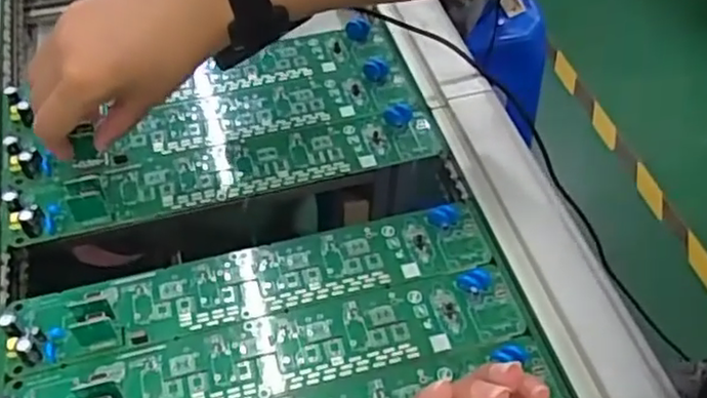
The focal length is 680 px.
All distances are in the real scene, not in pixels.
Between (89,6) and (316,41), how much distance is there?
0.202 meters

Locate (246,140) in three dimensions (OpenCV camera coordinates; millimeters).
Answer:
(-75, -41, 481)

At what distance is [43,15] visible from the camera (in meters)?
0.711

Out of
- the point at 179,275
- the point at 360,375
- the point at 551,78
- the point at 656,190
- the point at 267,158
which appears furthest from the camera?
the point at 551,78

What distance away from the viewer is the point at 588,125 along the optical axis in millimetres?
1699

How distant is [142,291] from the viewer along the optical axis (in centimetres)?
40.0

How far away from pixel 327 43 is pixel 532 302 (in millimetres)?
268

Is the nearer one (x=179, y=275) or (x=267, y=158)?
(x=179, y=275)

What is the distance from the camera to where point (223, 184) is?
0.451m

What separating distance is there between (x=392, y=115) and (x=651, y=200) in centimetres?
121.8

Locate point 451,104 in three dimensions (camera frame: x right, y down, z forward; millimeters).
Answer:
(70, -68, 497)

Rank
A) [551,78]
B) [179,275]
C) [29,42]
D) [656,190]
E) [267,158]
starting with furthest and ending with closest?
[551,78]
[656,190]
[29,42]
[267,158]
[179,275]

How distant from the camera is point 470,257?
1.380ft

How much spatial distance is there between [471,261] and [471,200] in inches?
1.88

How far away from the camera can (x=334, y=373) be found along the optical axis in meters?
0.368

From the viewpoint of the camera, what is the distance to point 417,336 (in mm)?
384

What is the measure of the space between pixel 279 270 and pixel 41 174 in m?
0.180

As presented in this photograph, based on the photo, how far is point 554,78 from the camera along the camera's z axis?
177.8cm

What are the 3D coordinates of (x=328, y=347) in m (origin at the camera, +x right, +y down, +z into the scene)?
(-0.014, 0.083, 0.378)

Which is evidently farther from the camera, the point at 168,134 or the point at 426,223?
the point at 168,134

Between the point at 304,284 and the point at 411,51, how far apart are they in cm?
20.2

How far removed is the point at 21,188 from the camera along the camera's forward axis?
1.480 ft

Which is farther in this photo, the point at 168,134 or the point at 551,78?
the point at 551,78
